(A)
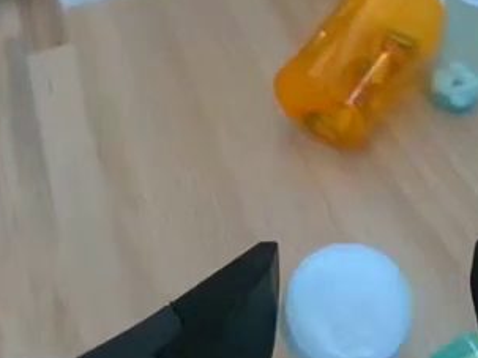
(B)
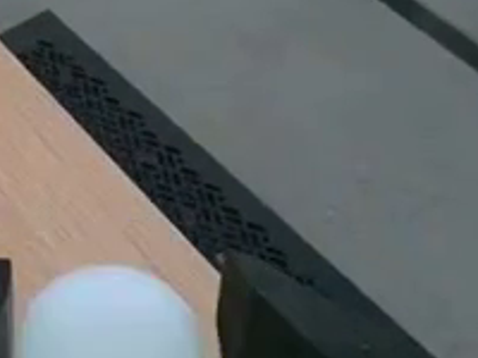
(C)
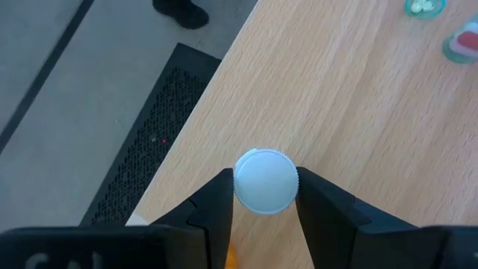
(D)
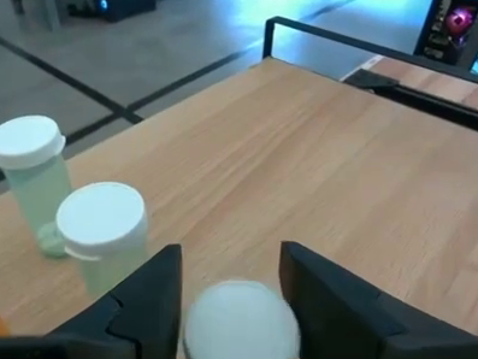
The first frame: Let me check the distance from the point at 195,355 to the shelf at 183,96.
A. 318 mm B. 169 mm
B. 169 mm
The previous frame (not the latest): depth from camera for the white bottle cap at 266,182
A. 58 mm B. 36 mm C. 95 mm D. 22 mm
C. 95 mm
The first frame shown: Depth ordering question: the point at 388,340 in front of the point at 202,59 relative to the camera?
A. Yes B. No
A. Yes
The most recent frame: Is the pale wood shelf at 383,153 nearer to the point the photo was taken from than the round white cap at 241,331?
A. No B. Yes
A. No
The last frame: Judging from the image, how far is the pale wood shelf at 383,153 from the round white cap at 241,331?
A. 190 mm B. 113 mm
A. 190 mm
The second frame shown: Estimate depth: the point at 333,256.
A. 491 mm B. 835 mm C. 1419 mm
C. 1419 mm
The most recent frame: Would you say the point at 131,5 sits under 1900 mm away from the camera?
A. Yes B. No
B. No
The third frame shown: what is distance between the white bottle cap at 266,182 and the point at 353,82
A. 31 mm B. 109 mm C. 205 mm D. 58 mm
B. 109 mm
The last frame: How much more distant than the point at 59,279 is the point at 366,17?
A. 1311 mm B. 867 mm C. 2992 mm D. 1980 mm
C. 2992 mm
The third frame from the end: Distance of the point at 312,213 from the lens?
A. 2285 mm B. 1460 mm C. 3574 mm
B. 1460 mm
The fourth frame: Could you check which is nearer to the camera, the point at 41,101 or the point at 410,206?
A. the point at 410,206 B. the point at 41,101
A. the point at 410,206
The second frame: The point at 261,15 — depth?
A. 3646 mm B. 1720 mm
B. 1720 mm
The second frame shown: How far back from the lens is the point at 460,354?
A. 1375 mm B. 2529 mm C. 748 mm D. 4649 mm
A. 1375 mm
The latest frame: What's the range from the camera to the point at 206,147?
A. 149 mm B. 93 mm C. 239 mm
C. 239 mm
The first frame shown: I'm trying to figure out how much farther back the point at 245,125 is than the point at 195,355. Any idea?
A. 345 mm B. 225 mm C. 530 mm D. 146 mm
D. 146 mm
